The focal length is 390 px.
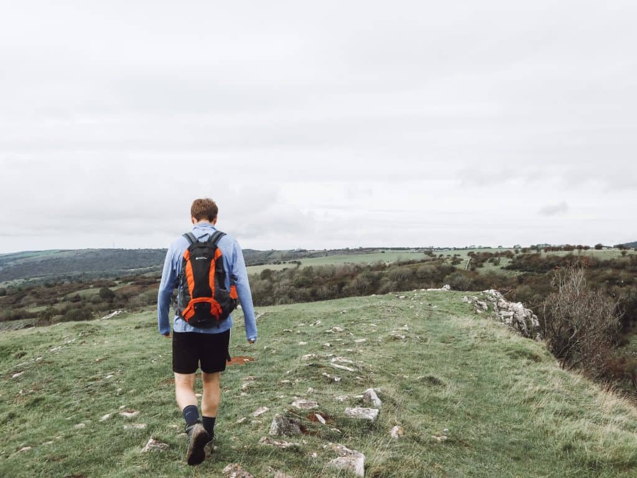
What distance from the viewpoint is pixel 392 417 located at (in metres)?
6.11

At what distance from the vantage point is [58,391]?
27.5 feet

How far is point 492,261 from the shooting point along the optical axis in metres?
66.4

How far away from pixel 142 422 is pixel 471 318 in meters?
15.7

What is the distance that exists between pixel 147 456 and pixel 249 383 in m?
3.43

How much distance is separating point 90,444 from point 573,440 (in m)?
7.26

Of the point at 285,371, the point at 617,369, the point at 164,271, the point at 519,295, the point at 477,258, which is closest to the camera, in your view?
the point at 164,271

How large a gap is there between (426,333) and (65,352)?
12.3 meters

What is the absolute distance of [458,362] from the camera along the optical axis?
1120 cm

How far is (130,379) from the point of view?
9.09m

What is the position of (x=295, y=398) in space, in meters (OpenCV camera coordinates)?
(-0.40, 2.72, 6.61)

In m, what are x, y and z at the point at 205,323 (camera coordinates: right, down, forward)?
(-1.26, 0.95, 4.34)

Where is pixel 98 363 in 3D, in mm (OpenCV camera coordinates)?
(-6032, 3421, 10641)

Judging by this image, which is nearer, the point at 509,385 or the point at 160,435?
the point at 160,435

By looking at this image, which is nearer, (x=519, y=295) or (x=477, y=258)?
(x=519, y=295)

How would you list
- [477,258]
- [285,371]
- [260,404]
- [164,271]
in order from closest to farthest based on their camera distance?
[164,271] < [260,404] < [285,371] < [477,258]

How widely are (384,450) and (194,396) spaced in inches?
98.8

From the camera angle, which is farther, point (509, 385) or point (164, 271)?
point (509, 385)

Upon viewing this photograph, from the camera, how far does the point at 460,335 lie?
47.1 feet

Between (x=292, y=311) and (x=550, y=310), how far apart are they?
1580 centimetres

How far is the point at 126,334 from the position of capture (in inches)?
660

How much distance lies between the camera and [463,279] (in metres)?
49.8

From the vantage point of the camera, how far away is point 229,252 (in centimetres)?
467
